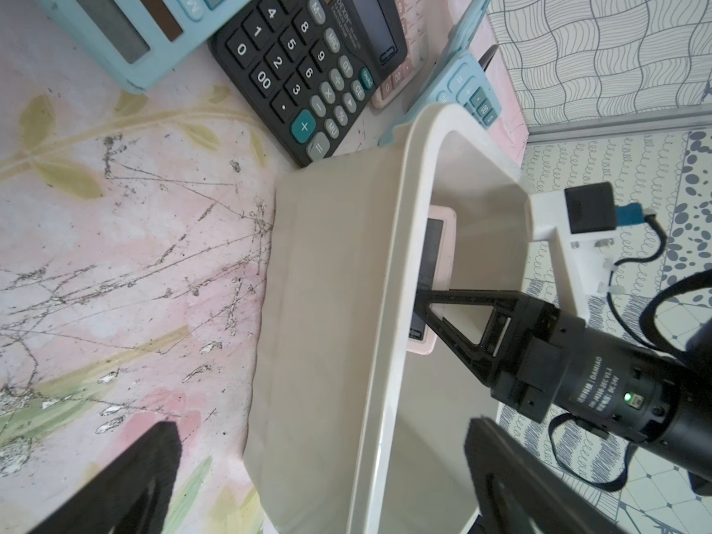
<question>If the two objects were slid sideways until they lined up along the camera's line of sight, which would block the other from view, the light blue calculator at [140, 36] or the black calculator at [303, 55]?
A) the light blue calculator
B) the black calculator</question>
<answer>A</answer>
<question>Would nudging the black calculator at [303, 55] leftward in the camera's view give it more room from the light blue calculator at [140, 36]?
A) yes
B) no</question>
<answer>B</answer>
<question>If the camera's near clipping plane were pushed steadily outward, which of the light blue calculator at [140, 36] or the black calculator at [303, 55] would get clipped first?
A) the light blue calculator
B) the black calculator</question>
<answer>A</answer>
